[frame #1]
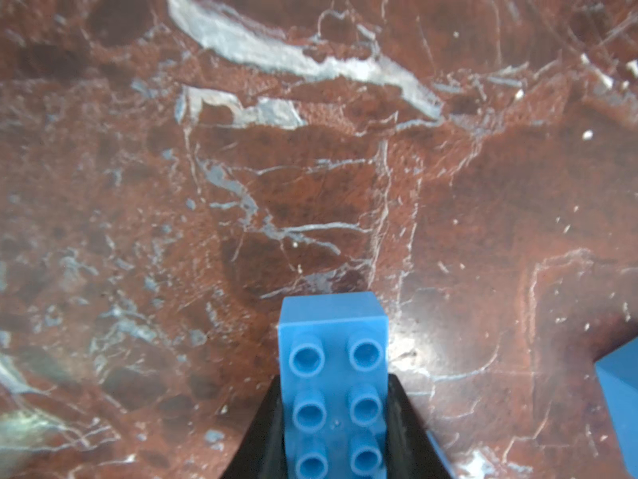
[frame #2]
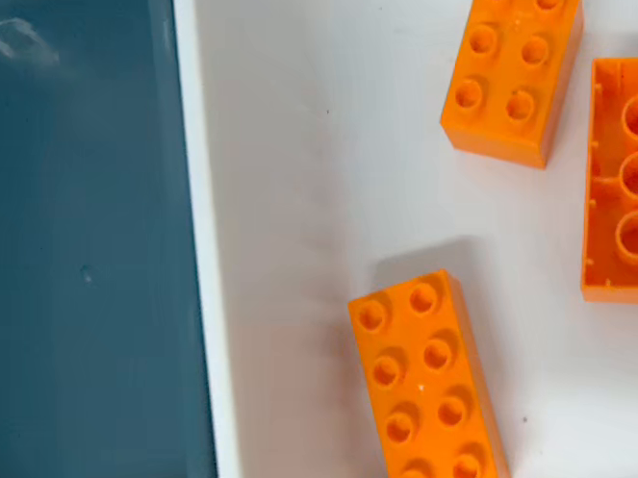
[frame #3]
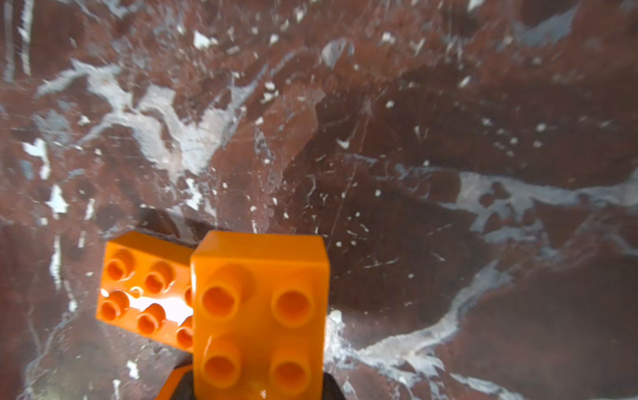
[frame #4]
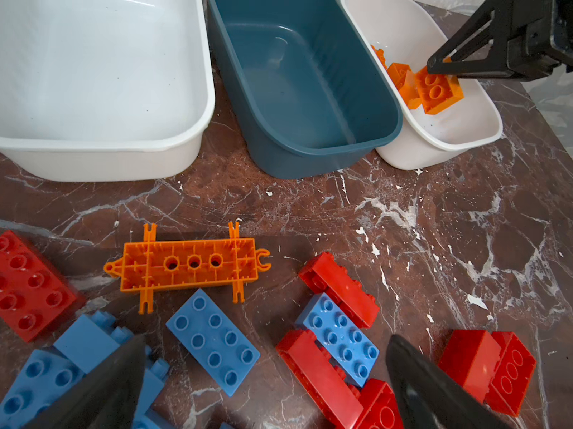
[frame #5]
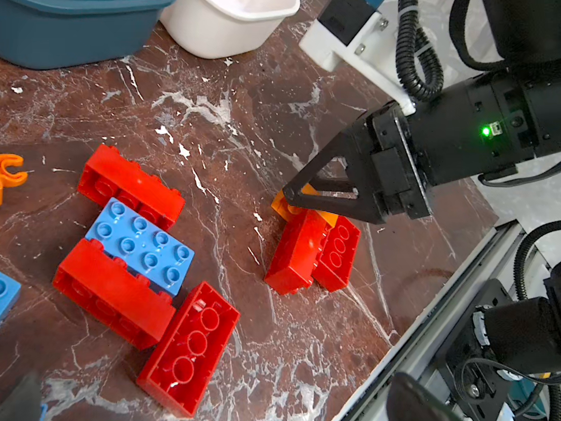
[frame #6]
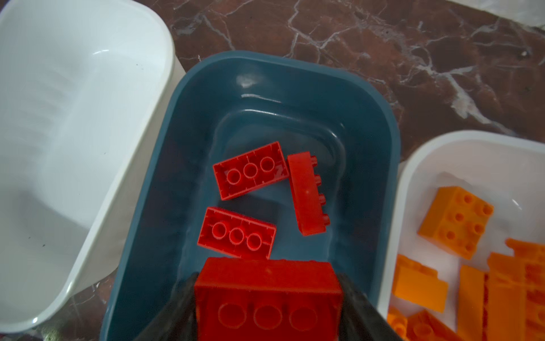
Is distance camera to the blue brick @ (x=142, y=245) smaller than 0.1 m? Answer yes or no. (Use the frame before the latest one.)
no

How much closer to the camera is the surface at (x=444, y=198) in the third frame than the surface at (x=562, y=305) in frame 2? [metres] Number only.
0.058

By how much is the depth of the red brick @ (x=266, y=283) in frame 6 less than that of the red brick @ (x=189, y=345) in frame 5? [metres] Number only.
0.132

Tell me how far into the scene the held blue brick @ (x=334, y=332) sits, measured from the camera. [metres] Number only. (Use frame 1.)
0.076

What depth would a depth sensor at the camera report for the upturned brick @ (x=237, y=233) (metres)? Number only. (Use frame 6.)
0.172

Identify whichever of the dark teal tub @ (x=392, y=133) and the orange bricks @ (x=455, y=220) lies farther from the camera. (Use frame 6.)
orange bricks

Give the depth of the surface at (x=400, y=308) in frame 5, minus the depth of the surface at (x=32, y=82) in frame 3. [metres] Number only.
0.255

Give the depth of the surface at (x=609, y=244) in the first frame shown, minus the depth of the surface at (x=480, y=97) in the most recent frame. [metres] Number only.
-0.094

